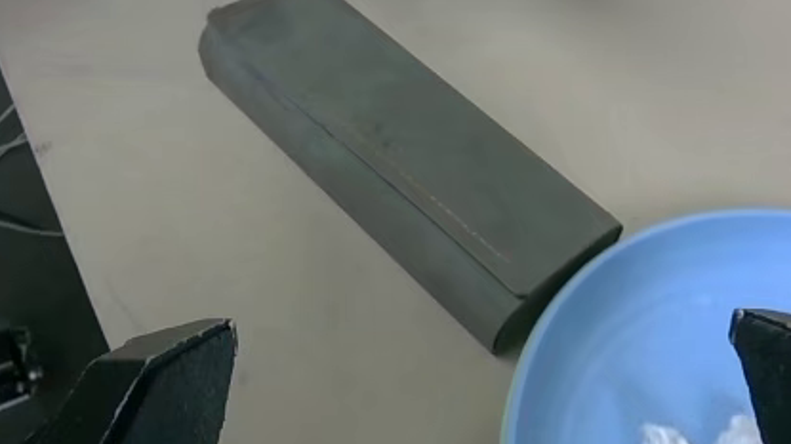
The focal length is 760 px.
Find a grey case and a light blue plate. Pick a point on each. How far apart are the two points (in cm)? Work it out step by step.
Grey case: pixel (475, 216), depth ≈ 22.0 cm
Light blue plate: pixel (628, 349), depth ≈ 21.4 cm
Difference in the image plane ≈ 5.7 cm
Depth difference = 22.0 - 21.4 = 0.6 cm
Total distance = √(difference in the image plane² + depth difference²) = √(5.7² + 0.6²) = 5.7 cm
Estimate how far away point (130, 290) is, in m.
0.227
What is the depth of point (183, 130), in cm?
26.4
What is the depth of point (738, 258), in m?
0.227
